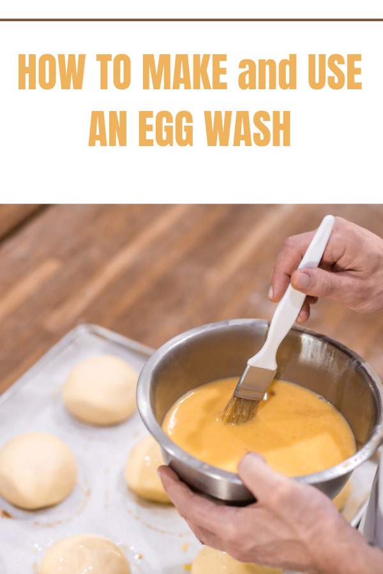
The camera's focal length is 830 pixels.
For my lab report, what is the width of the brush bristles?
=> The brush bristles measures 35 millimeters across.
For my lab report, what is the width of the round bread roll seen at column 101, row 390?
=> The round bread roll seen at column 101, row 390 measures 82 millimeters across.
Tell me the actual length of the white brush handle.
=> The length of the white brush handle is about 144 millimeters.
